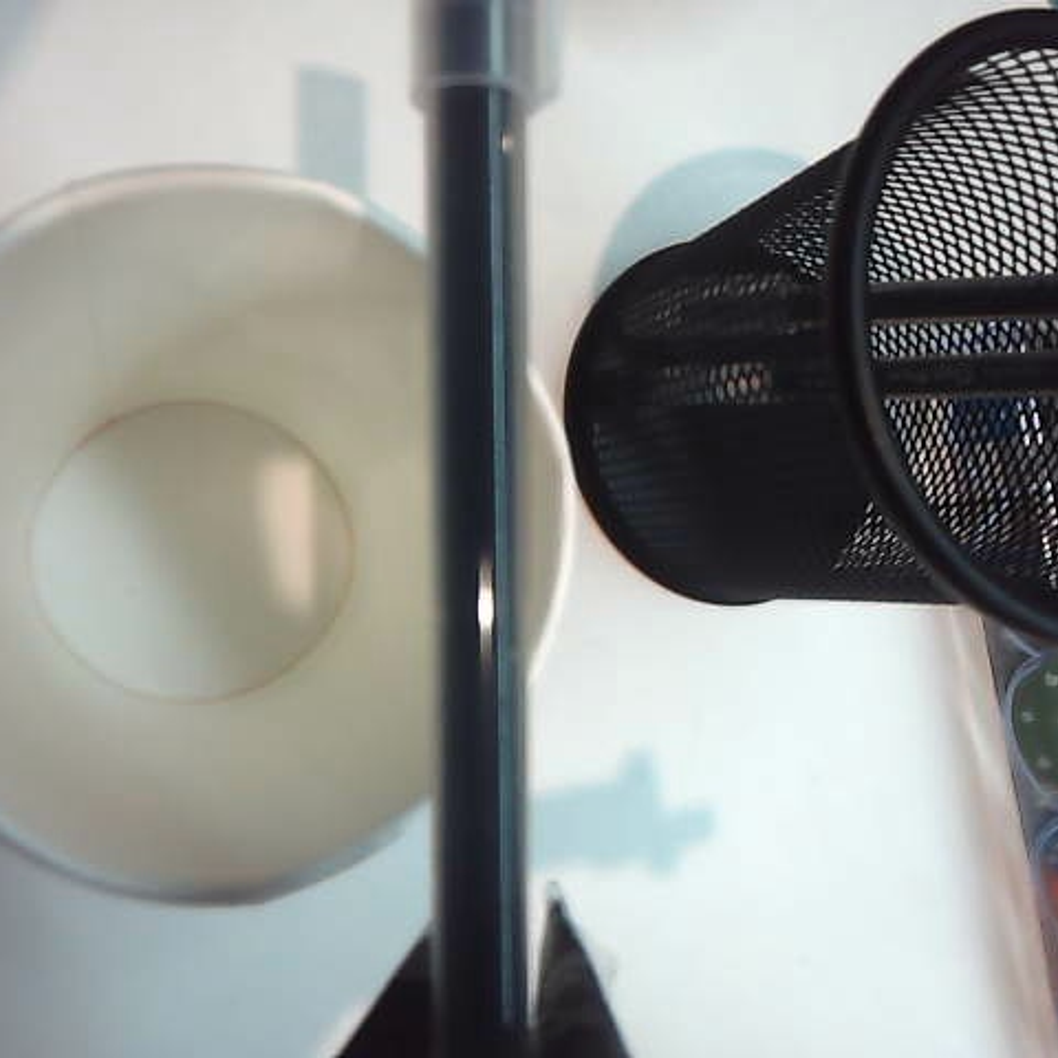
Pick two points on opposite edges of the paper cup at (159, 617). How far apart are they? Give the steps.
Actual size: about 7.2 cm
Edge pixels: (159, 173), (159, 898)
Apparent size = 898 - 173 = 725 px
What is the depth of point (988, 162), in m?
0.170
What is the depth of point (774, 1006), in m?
0.228
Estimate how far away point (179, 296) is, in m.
0.125
